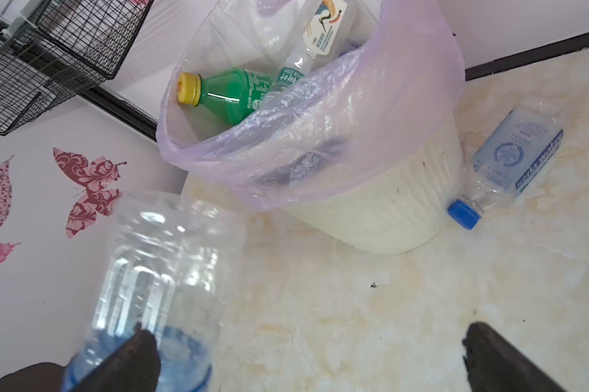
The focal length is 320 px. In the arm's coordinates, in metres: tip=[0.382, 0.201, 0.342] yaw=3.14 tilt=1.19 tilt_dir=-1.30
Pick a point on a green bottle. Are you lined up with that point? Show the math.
Green bottle: at (236, 92)
Where the gripper would land if lowered vertically: (491, 391)
Offset right in the picture ≈ -0.132 m
Offset up in the picture ≈ 0.246 m
Picture right, in the arm's axes = (cos(yaw), sin(yaw)) = (cos(3.14), sin(3.14)) = (-1.000, 0.002)
Picture up, in the arm's axes = (-sin(yaw), cos(yaw)) = (-0.002, -1.000)
Move = offset right × picture right + offset up × picture up = -0.132 × (-1.000, 0.002) + 0.246 × (-0.002, -1.000) = (0.132, -0.246) m
Target = tip + move = (0.382, 0.201) + (0.132, -0.246) = (0.514, -0.045) m
Length of the move = √(0.132² + (-0.246)²) = 0.279 m
Lined up (within 0.02 m)? 0.279 ≥ 0.02, so no
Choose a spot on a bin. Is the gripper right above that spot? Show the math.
Bin: at (386, 211)
Where the gripper would land if lowered vertically: (491, 391)
Offset right in the picture ≈ -0.031 m
Offset up in the picture ≈ 0.136 m
Picture right, in the arm's axes = (cos(yaw), sin(yaw)) = (cos(3.14), sin(3.14)) = (-1.000, 0.002)
Picture up, in the arm's axes = (-sin(yaw), cos(yaw)) = (-0.002, -1.000)
Move = offset right × picture right + offset up × picture up = -0.031 × (-1.000, 0.002) + 0.136 × (-0.002, -1.000) = (0.031, -0.136) m
Target = tip + move = (0.382, 0.201) + (0.031, -0.136) = (0.413, 0.065) m
Length of the move = √(0.031² + (-0.136)²) = 0.139 m
Lined up (within 0.02 m)? 0.139 ≥ 0.02, so no
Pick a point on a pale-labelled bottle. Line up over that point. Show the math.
Pale-labelled bottle: at (517, 152)
Where the gripper would land if lowered vertically: (491, 391)
Offset right in the picture ≈ 0.101 m
Offset up in the picture ≈ 0.198 m
Picture right, in the arm's axes = (cos(yaw), sin(yaw)) = (cos(3.14), sin(3.14)) = (-1.000, 0.002)
Picture up, in the arm's axes = (-sin(yaw), cos(yaw)) = (-0.002, -1.000)
Move = offset right × picture right + offset up × picture up = 0.101 × (-1.000, 0.002) + 0.198 × (-0.002, -1.000) = (-0.101, -0.198) m
Target = tip + move = (0.382, 0.201) + (-0.101, -0.198) = (0.281, 0.003) m
Length of the move = √((-0.101)² + (-0.198)²) = 0.222 m
Lined up before the move (within 0.02 m)? 0.222 ≥ 0.02, so no
